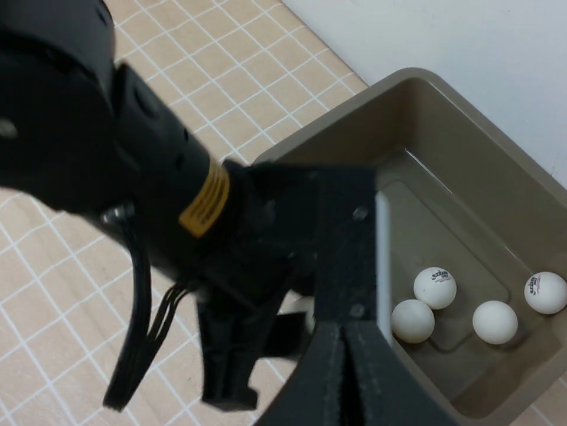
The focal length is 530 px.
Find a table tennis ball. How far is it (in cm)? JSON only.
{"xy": [412, 318], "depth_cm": 48.5}
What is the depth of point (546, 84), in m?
0.445
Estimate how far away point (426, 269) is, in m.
0.516
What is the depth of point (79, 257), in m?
0.532
